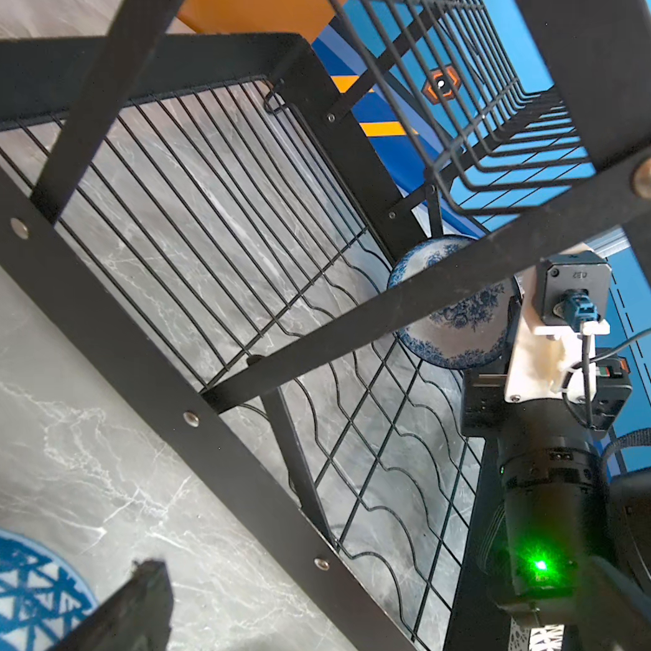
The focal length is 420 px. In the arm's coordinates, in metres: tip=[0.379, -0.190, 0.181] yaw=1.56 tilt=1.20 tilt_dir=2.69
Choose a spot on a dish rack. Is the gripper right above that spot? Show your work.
Dish rack: at (166, 177)
Where the gripper would land: (97, 603)
Error right in the image: about -0.034 m, after correcting for the viewing angle (in raw pixels, the point is right of the landing spot)
Error up in the image: about 0.232 m
Image right, in the arm's axes = (cos(yaw), sin(yaw)) = (cos(1.56), sin(1.56)) = (0.011, 1.000)
Image up, in the arm's axes = (-sin(yaw), cos(yaw)) = (-1.000, 0.011)
Move = error right * image right + error up * image up = -0.034 * (0.011, 1.000) + 0.232 * (-1.000, 0.011) = (-0.232, -0.031) m
New position = tip + move = (0.379, -0.190) + (-0.232, -0.031) = (0.147, -0.221) m
Distance to move = sqrt((-0.232)^2 + (-0.031)^2) = 0.234 m
Lined up (within 0.02 m)? 0.234 >= 0.02, so no
